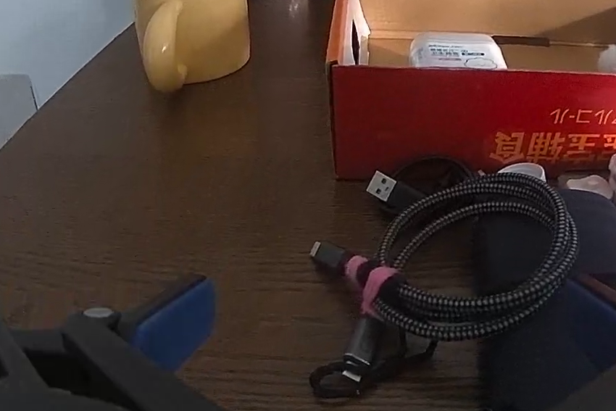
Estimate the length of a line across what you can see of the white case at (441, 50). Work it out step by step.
Real size ≈ 6.3 cm
Edge pixels: (409, 50), (501, 51)
Apparent size = √((501 - 409)² + (51 - 50)²) = 92 px
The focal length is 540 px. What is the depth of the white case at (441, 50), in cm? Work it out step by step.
Distance = focal length × real size / apparent size = 540 × 6.3 / 92 = 37.0 cm
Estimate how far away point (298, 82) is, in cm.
41.3
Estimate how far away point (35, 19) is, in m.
0.74
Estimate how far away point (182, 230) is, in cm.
26.6
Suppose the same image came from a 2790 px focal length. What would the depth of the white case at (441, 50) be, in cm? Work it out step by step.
Distance = focal length × real size / apparent size = 2790 × 6.3 / 92 = 191.1 cm
